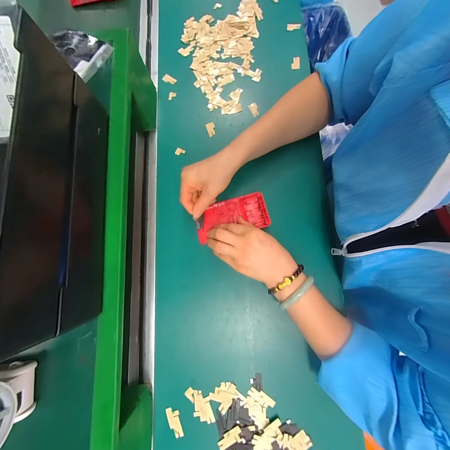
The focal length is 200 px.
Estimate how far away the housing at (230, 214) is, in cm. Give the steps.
Edge pixels: (196, 228), (267, 208)
Real span ≈ 12.5 cm
Span in pixels = √((267 - 196)² + (228 - 208)²) = 74 px
Depth = focal length · real span / span in pixels = 200 · 12.5 / 74 = 33.8 cm
